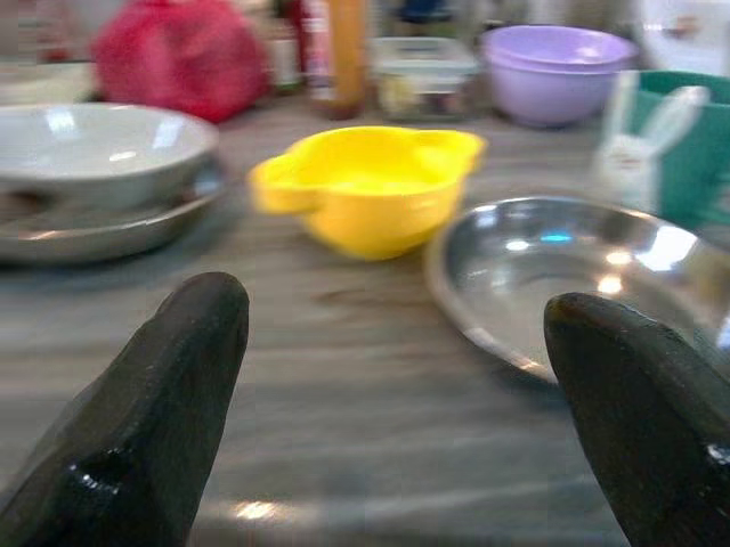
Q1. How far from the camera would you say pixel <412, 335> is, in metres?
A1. 0.224 m

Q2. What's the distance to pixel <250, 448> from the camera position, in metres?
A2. 0.175 m

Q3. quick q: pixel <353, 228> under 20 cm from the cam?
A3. no

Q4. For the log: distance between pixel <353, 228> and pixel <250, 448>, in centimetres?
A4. 11.6 cm

